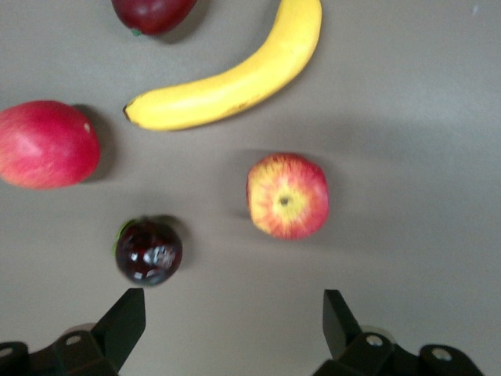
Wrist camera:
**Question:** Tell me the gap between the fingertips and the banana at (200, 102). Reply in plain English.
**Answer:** Distance is 158 millimeters.

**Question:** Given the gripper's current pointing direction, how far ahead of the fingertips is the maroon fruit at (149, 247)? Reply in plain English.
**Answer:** Approximately 100 millimeters.

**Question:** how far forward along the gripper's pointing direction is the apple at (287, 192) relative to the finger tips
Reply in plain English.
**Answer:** 74 millimeters forward.

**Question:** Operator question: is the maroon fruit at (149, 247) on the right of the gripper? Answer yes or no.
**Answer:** No

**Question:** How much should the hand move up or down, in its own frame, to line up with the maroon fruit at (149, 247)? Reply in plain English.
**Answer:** Moving 5 millimeters up aligns it.

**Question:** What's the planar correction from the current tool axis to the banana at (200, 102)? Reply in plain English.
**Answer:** Go 32 millimeters to the left and 126 millimeters up.

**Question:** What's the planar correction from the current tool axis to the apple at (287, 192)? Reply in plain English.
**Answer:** The sideways and vertical offset from the gripper's axis to the apple at (287, 192) is 37 millimeters to the right and 55 millimeters up.

